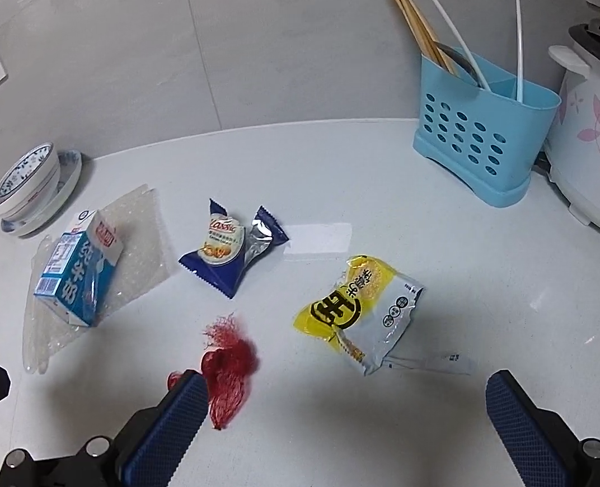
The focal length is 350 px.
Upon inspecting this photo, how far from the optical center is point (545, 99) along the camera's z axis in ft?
0.902

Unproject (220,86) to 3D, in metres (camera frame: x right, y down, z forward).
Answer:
(-0.119, -0.225, 0.452)

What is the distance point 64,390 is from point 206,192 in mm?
287

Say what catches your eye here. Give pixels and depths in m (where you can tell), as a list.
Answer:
- carton (82,270): 0.303 m
- yellow bag (358,310): 0.273 m
- blue utensil caddy (482,138): 0.311 m
- red net (228,368)

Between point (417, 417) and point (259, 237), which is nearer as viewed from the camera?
point (417, 417)

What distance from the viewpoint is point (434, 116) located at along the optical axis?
362 millimetres

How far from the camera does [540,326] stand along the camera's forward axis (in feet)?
0.808

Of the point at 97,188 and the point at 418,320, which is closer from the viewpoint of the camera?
the point at 418,320

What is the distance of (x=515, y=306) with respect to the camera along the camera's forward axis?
264 millimetres

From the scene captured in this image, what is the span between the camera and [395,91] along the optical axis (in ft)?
1.437

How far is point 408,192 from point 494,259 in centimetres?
12.3

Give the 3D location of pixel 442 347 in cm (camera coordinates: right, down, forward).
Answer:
(11.5, 8.4, 25.3)

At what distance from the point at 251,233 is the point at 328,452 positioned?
0.680 ft

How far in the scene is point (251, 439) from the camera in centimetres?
23.0

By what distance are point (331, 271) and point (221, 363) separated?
130 mm

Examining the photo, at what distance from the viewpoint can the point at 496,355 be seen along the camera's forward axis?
0.239m

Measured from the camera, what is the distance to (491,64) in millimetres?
320

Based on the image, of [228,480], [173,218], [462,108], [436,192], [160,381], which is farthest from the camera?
[173,218]
